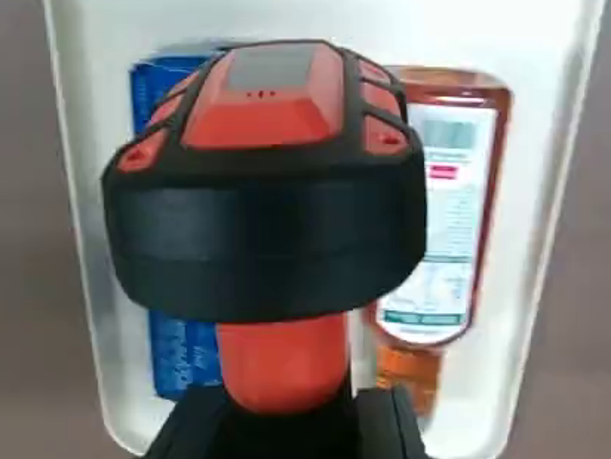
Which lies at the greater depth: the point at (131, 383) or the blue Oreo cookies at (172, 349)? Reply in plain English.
As for the point at (131, 383) and the blue Oreo cookies at (172, 349), the farther away is the point at (131, 383).
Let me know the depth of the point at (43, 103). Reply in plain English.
Seen from the camera, the point at (43, 103) lies at a depth of 30.9 cm.
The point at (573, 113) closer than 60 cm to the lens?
Yes
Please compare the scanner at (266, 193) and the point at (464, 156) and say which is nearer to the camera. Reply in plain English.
Weighing the scanner at (266, 193) against the point at (464, 156) for camera distance, the nearer is the scanner at (266, 193).
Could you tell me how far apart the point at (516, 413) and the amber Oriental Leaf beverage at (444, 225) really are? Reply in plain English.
The estimated distance from the amber Oriental Leaf beverage at (444, 225) to the point at (516, 413) is 18.5 cm.
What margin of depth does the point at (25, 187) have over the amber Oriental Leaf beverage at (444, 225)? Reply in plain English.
How much farther the point at (25, 187) is than the amber Oriental Leaf beverage at (444, 225) from the camera: 7.2 cm.
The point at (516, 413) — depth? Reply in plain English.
From the lens, the point at (516, 413) is about 37.1 cm away.
